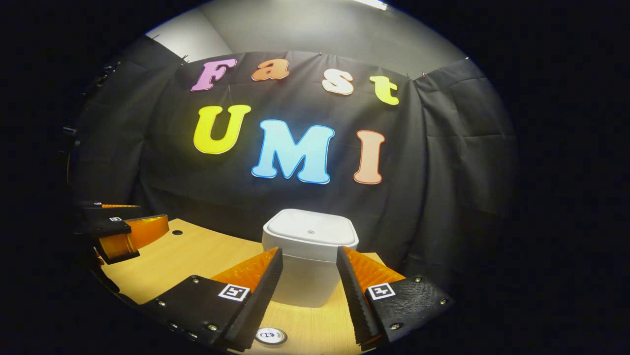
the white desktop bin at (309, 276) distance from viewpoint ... 10.5 inches
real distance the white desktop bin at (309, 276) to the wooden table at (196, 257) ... 17.9 inches
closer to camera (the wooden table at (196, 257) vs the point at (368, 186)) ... the wooden table at (196, 257)
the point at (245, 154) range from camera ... 26.5 inches
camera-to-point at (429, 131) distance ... 27.1 inches
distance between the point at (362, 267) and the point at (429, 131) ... 38.2 inches
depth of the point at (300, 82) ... 27.6 inches
